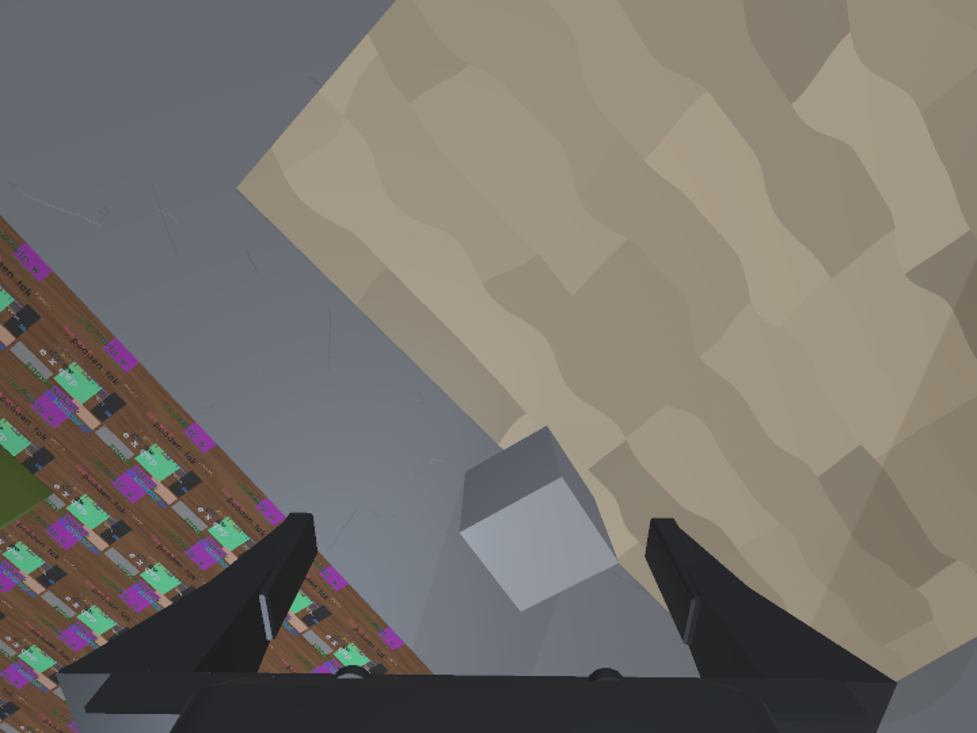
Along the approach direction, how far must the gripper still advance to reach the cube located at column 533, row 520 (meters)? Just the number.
0.049

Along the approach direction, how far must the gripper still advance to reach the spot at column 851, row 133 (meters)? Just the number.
0.097

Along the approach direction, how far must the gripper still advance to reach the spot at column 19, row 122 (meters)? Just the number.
0.099

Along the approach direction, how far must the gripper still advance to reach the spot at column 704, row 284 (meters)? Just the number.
0.095

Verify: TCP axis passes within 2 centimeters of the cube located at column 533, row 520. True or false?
False

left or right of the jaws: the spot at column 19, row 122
left

